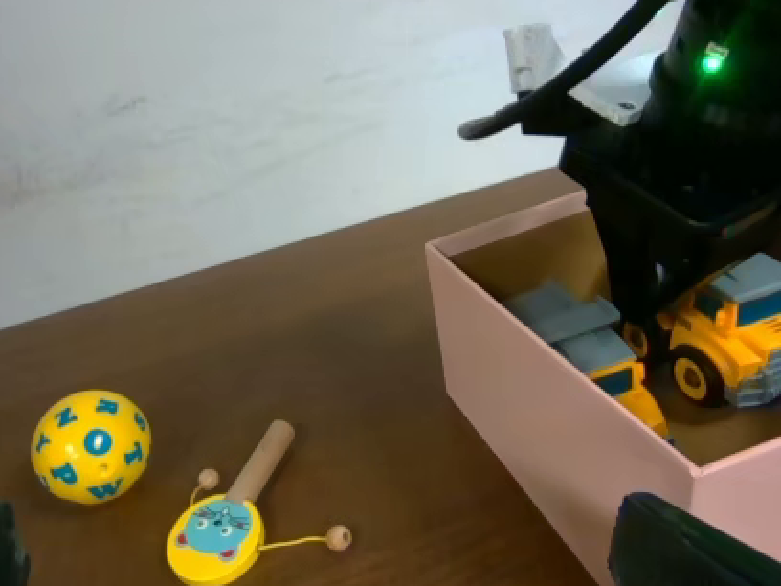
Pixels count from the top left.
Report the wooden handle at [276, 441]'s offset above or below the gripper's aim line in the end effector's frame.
down by 6.0 in
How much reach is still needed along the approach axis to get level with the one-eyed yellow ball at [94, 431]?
7.8 in
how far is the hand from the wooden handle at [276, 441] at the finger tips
10.4 in
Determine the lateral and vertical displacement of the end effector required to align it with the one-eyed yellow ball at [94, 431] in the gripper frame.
left by 4.8 in, down by 5.2 in
